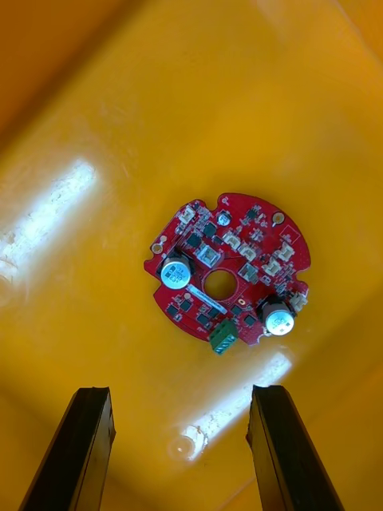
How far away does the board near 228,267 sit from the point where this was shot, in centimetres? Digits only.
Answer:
17.9
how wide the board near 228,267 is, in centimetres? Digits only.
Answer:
9.2
